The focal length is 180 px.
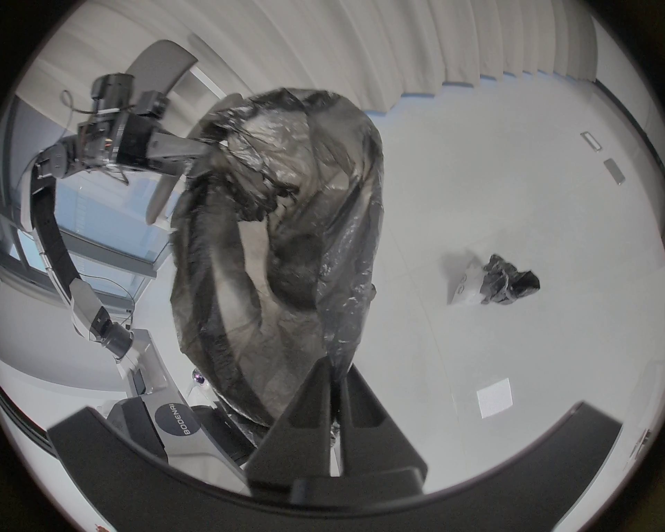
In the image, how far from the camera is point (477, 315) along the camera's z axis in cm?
34.9

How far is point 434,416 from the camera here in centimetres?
32.0

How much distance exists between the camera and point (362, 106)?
0.653 metres

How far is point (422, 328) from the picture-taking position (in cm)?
40.3

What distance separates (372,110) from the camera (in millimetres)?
651

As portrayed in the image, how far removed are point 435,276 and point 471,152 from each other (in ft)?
1.508

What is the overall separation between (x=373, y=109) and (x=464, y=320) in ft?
2.955

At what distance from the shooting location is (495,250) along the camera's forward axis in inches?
14.20

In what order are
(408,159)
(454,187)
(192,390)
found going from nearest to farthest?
(192,390), (454,187), (408,159)

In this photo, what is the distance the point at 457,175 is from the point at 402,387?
24.88 inches

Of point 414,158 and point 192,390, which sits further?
point 414,158

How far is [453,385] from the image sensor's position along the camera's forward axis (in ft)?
1.074

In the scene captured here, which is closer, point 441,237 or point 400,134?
point 441,237

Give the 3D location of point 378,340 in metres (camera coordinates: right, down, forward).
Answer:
(0.122, 0.193, 0.441)

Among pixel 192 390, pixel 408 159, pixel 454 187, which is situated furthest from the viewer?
pixel 408 159

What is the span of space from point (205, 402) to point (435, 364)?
22.45 inches

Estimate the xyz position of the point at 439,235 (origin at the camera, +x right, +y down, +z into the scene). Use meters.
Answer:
(0.295, -0.087, 0.440)

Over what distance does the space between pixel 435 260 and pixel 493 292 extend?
0.609 ft

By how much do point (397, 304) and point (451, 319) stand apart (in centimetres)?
14.4

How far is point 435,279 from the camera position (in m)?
0.420

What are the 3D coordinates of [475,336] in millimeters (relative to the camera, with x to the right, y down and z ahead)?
(343, 165, 338)

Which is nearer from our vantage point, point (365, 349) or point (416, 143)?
point (365, 349)

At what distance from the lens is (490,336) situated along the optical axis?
31.9 centimetres
